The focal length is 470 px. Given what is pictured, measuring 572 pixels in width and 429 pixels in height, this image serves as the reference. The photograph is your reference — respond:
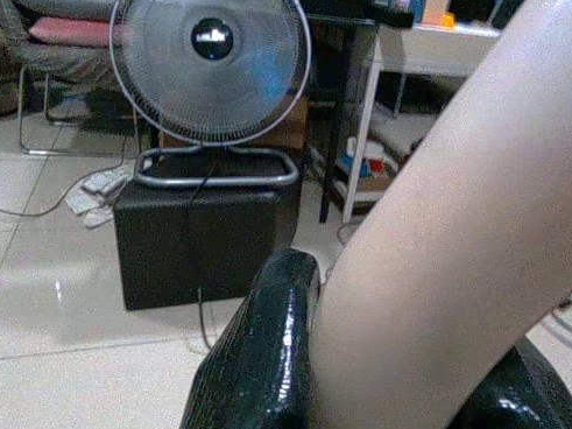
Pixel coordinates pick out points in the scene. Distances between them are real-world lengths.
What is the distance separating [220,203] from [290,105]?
0.267m

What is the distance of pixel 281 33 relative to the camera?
1.043 m

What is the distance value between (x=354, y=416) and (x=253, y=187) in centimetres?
105.0

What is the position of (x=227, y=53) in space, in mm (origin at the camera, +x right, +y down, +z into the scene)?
(-122, -343, 1021)

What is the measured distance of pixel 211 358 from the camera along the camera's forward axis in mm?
63

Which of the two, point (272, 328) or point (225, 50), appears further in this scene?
point (225, 50)

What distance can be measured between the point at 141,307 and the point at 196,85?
520 millimetres

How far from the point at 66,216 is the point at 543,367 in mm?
1534

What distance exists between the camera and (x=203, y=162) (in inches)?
45.85

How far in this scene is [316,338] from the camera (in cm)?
6.4

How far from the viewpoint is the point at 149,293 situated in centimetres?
110.8

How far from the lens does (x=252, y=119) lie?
41.94 inches

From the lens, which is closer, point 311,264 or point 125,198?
point 311,264

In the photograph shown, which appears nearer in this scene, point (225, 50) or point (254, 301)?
point (254, 301)

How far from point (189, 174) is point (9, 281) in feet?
1.691

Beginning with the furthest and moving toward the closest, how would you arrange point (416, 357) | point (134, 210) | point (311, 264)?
point (134, 210) > point (311, 264) > point (416, 357)

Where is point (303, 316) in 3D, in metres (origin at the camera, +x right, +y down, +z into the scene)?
(0.003, 0.014, 0.066)

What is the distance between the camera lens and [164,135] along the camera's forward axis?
1.291 meters

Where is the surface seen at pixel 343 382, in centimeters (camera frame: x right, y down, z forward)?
(0.8, 2.2, 6.1)

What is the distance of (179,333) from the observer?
41.91 inches

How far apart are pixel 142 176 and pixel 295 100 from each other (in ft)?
1.237

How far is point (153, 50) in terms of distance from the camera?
1008 millimetres

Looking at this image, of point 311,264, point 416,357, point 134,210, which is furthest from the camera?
point 134,210
